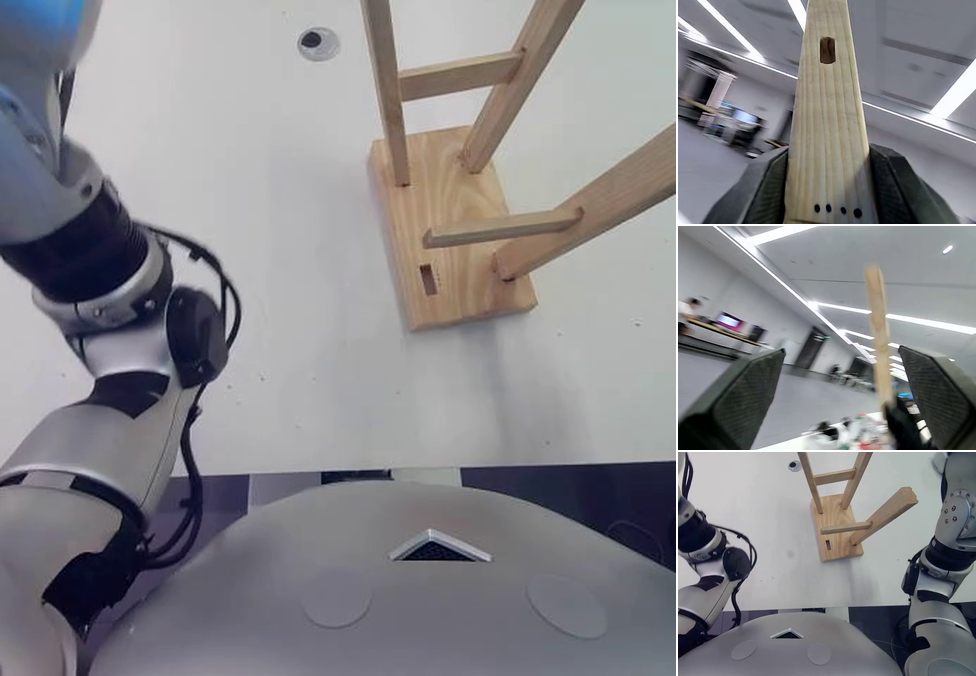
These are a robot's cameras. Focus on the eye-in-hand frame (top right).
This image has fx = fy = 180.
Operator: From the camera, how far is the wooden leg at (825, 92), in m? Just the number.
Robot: 0.104
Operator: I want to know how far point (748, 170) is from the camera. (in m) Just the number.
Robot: 0.070
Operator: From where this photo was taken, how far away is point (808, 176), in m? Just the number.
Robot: 0.079
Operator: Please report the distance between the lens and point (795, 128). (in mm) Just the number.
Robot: 94
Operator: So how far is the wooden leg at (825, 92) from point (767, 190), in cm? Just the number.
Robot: 6.0
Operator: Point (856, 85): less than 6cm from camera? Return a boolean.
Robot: false
